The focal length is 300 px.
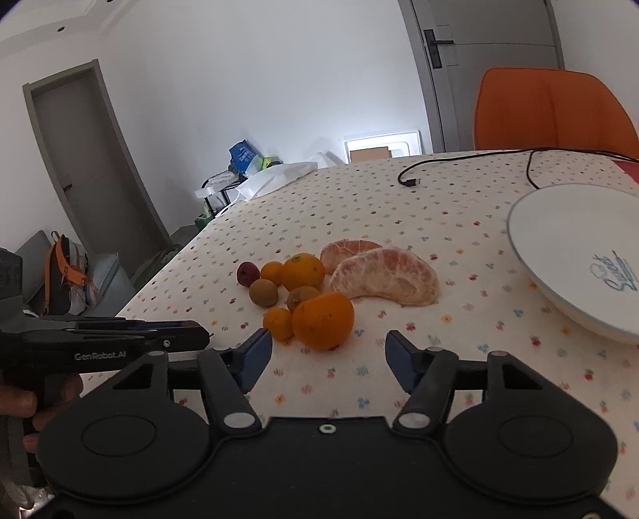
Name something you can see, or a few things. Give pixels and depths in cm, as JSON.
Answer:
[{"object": "white bowl", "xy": [531, 255], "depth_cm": 18.5}, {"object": "small orange", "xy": [278, 323], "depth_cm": 22.0}, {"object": "large orange", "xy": [323, 319], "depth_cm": 19.2}]

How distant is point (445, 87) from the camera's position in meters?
1.34

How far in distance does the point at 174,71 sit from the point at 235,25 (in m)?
0.65

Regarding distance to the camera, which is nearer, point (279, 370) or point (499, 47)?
point (279, 370)

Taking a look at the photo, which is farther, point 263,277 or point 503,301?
point 263,277

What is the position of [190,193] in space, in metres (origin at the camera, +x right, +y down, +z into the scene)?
(-1.227, -0.636, 2.421)

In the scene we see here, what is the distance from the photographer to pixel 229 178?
197.4 centimetres

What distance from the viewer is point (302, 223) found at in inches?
15.69

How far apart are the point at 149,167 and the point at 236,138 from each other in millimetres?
1071

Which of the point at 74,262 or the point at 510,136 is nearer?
the point at 510,136

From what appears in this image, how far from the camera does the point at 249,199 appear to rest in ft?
1.78

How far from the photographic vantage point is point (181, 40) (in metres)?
1.54

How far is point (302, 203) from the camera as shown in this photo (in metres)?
0.46

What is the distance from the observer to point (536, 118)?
533 millimetres

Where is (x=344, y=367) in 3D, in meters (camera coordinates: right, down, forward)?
(0.011, 0.069, 0.191)

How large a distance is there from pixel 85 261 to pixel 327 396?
1.79 m

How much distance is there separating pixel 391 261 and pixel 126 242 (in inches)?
109.77

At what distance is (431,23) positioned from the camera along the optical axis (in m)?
1.13
